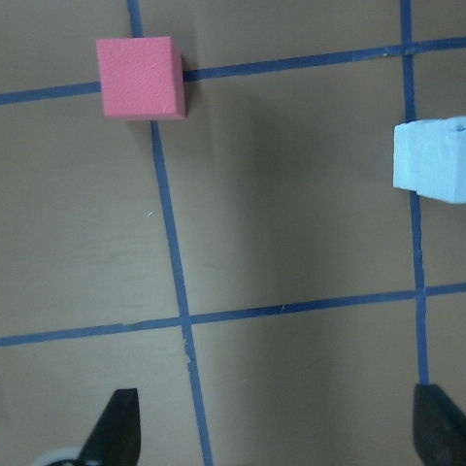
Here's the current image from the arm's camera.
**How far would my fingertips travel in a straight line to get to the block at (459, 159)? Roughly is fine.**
0.24 meters.

